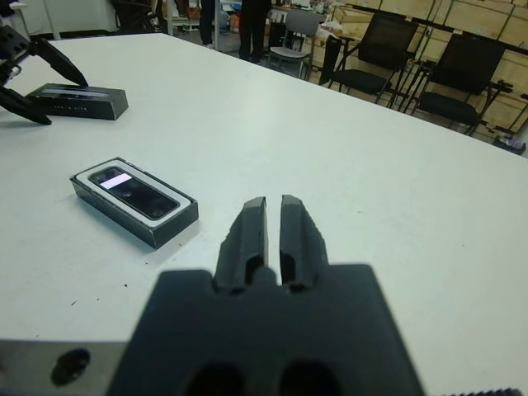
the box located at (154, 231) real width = 53 mm
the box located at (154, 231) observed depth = 185 mm
